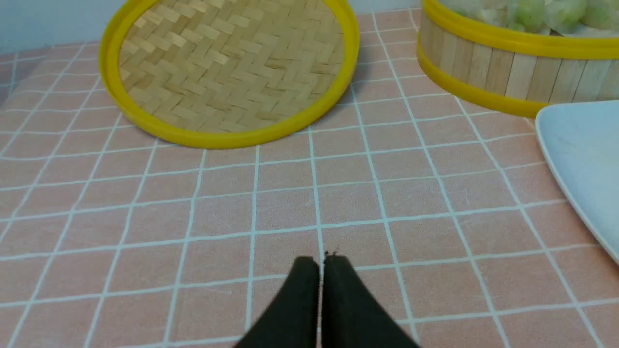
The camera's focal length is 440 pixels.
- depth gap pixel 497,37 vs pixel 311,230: 5.5 cm
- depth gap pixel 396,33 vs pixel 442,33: 12.6 cm
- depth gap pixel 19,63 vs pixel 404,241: 25.2 cm
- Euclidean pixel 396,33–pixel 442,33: 13.4 cm
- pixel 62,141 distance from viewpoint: 41.6 cm
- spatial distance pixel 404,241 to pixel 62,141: 33.1 cm
